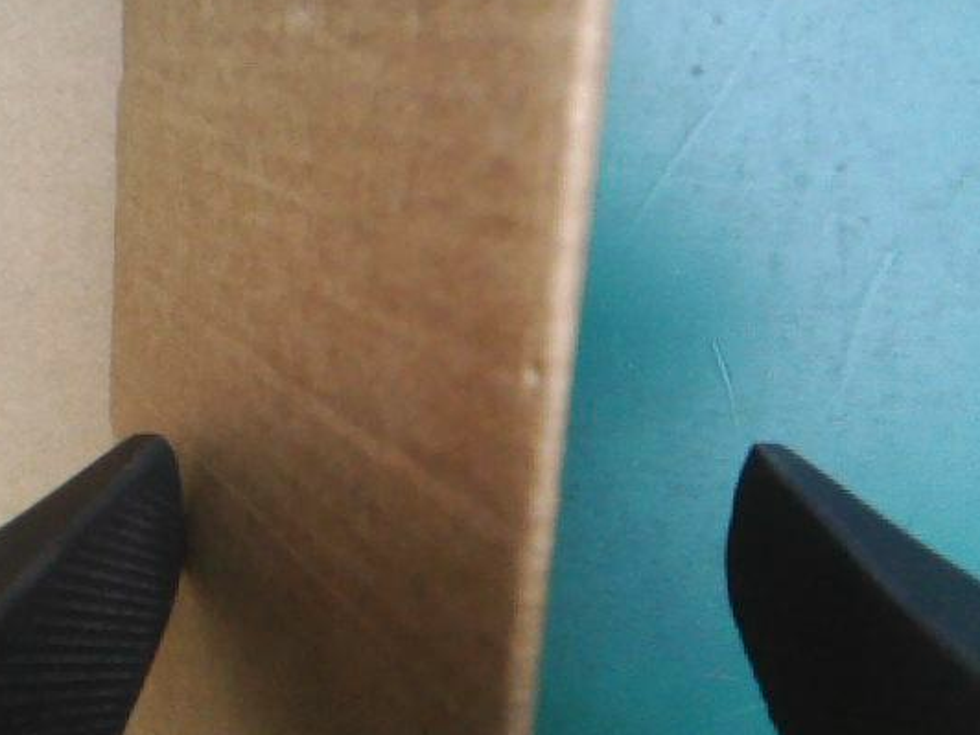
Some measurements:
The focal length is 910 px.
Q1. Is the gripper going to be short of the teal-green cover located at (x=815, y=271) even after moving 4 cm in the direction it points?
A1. Yep.

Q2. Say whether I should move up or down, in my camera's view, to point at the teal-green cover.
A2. up

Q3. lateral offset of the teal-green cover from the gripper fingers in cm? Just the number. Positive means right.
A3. +6.7

